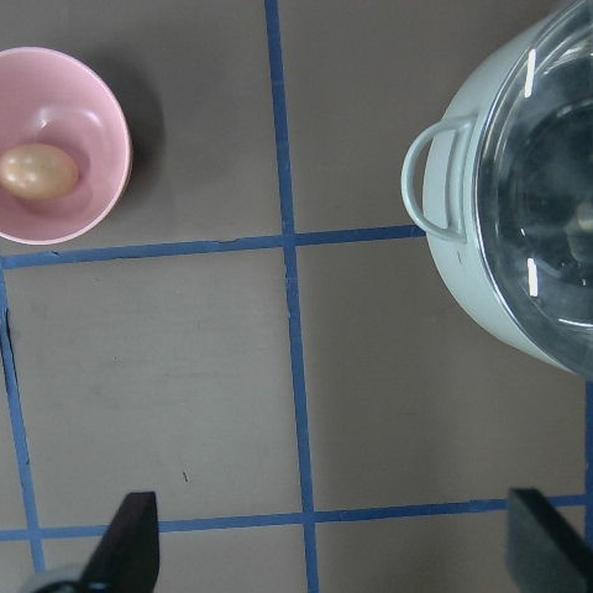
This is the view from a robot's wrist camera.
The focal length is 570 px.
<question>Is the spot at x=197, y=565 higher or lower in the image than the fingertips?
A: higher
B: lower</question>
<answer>B</answer>
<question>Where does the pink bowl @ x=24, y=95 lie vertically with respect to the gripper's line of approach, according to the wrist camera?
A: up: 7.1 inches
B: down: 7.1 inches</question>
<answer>A</answer>
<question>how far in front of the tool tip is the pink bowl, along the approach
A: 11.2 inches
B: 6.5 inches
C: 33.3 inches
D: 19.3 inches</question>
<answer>A</answer>
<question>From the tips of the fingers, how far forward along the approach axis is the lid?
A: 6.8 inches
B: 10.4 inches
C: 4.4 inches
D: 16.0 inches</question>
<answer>B</answer>
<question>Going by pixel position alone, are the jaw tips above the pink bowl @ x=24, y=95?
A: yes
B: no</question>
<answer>B</answer>
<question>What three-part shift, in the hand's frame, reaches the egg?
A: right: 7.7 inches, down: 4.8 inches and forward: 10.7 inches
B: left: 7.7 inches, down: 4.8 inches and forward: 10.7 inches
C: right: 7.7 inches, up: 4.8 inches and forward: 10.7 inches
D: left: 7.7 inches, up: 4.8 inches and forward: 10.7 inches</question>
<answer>D</answer>
